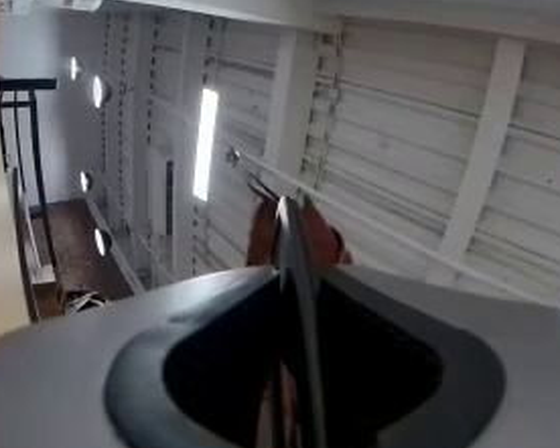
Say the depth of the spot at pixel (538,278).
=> 1.79m
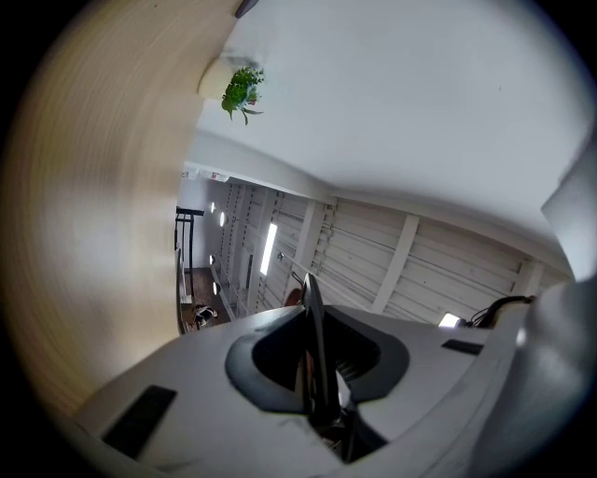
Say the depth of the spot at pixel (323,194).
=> 2.18m
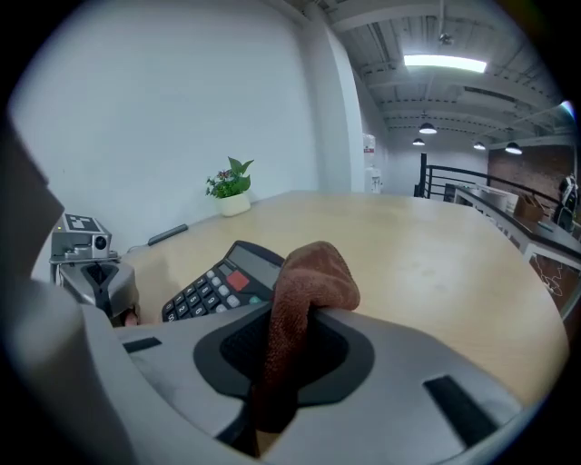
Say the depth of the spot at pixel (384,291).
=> 0.14m
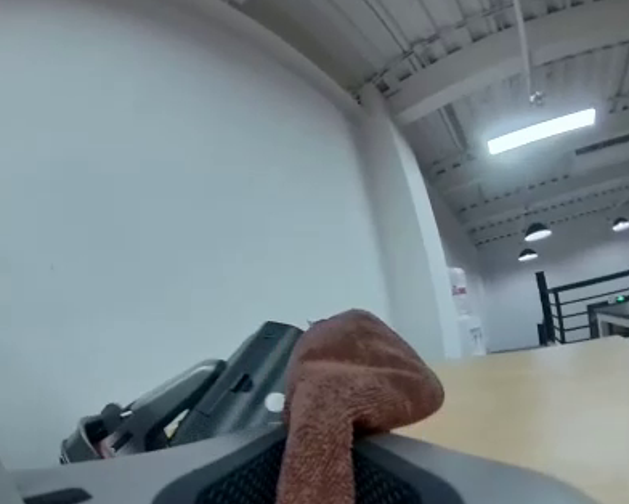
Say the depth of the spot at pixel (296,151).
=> 1.22m
